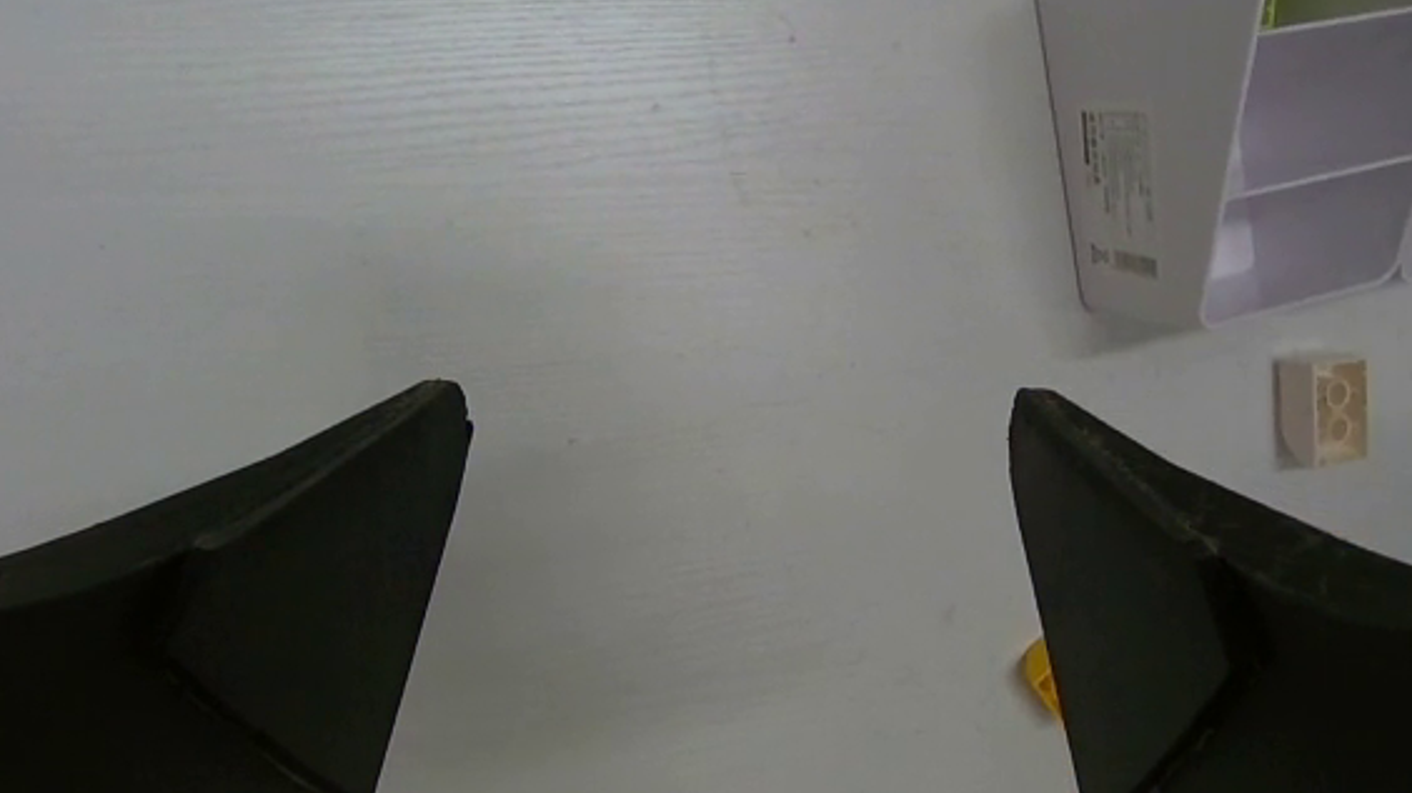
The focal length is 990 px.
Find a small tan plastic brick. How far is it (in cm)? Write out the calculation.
Pixel: (1323, 391)
Edges: (1323, 356), (1323, 466)
Span in the image = 466 - 356 = 110 px
Actual span ≈ 5.1 cm
Depth = focal length * actual span / span in the image = 990 * 5.1 / 110 = 45.9 cm
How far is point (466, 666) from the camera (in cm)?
34.8
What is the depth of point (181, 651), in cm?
8.0
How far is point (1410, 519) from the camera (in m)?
0.478
